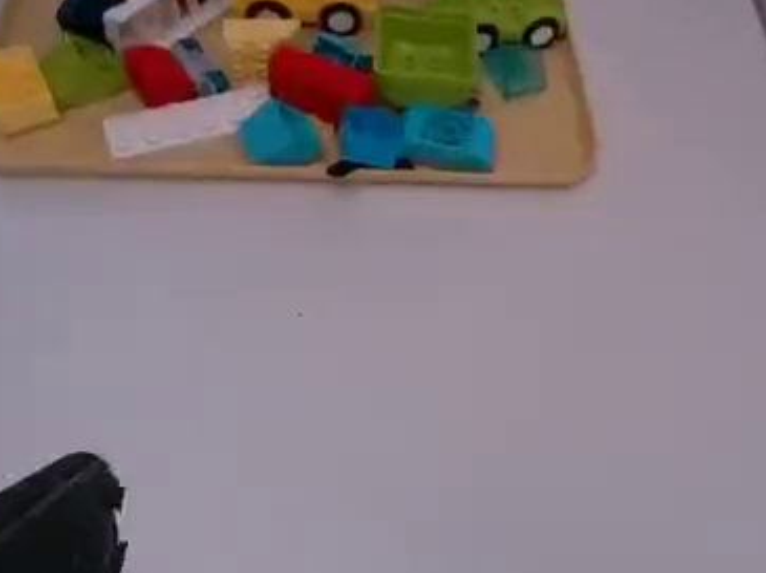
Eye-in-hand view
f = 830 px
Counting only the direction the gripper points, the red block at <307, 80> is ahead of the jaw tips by 410 millimetres.
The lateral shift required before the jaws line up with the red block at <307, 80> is 125 millimetres to the left.
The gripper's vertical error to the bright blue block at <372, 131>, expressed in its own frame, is 106 millimetres down.
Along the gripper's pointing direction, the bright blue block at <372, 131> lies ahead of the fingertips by 384 millimetres.
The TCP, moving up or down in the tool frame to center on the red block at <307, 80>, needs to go 84 millimetres down.
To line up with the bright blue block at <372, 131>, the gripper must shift left.
